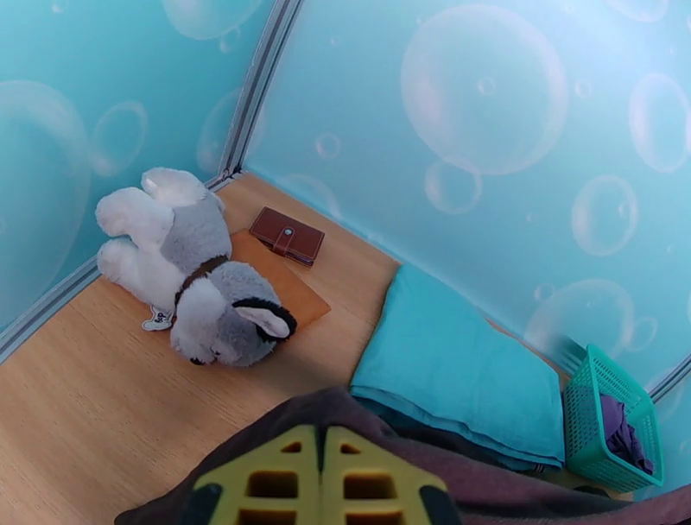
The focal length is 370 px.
So which is further, the grey-and-white plush toy or the brown wallet? Answer in JSON. -> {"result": "brown wallet"}
How far off is the grey-and-white plush toy at (174,265) from the brown wallet at (296,241)? (in metres) Answer in JSON. -> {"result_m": 0.231}
Please tell me how long the brown wallet is. (in metres) Answer in JSON. -> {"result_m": 0.104}
